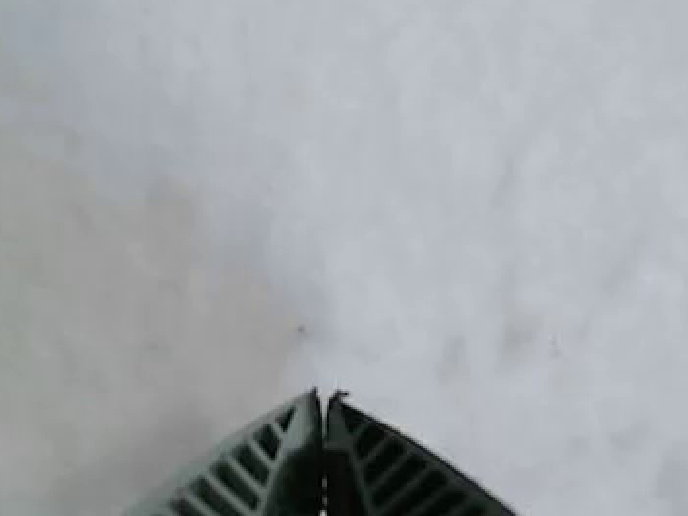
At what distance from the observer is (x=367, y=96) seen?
141 millimetres

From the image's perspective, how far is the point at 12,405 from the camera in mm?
141

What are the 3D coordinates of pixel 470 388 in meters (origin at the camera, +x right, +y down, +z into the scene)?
(0.020, 0.021, 0.139)

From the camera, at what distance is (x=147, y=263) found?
0.462 ft

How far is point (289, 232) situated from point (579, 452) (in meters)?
0.06

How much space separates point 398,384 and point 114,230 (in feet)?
0.17

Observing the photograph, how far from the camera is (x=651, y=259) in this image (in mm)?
139

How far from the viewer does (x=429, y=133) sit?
14.1cm

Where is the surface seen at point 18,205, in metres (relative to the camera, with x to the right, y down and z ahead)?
(-0.051, -0.008, 0.141)

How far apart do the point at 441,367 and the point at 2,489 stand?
0.07m

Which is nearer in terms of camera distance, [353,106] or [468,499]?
[468,499]

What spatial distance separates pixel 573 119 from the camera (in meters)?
0.14

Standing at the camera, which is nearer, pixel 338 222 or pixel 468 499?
pixel 468 499

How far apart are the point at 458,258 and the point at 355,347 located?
22 millimetres

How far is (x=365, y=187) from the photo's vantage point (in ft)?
0.46

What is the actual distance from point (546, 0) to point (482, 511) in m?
0.08

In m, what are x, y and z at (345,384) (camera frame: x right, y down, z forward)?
(0.000, 0.020, 0.140)

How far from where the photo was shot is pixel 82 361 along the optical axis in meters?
0.14

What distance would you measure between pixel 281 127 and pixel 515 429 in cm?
6.1

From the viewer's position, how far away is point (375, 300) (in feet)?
0.46
